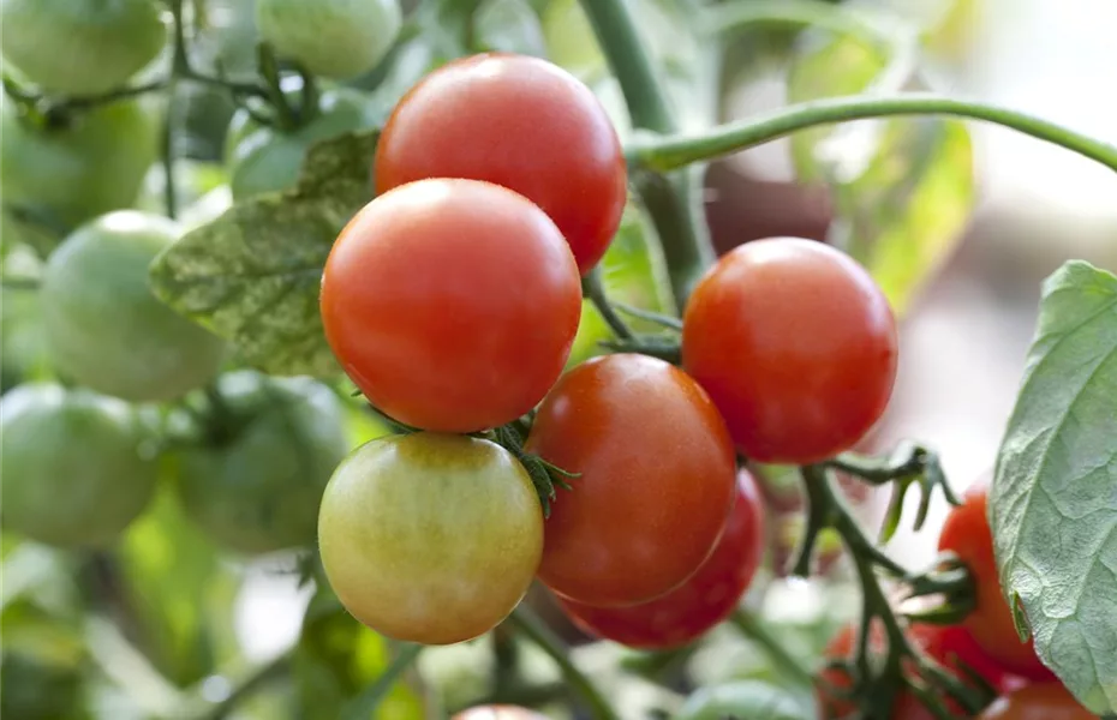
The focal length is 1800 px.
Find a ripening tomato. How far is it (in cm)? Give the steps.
Position in the image: (451, 304)
Edge pixels: (333, 249), (566, 357)
Size in the image = √((566 − 333)² + (357 − 249)²) = 257 px
Physical size ≈ 3.3 cm
Depth = focal length × physical size / size in the image = 1800 × 3.3 / 257 = 23.1 cm
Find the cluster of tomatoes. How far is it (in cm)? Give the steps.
Position in the image: (607, 419)
Edge pixels: (381, 136), (736, 601)
Size in the image = √((736 − 381)² + (601 − 136)²) = 585 px
Physical size ≈ 8.3 cm
Depth = focal length × physical size / size in the image = 1800 × 8.3 / 585 = 25.5 cm
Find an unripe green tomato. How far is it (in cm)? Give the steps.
Position in the image: (431, 535)
Edge pixels: (318, 533), (542, 540)
Size in the image = √((542 − 318)² + (540 − 533)²) = 224 px
Physical size ≈ 2.9 cm
Depth = focal length × physical size / size in the image = 1800 × 2.9 / 224 = 23.3 cm
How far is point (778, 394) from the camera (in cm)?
27.1
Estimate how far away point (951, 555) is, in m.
0.315
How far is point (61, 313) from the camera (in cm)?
31.9
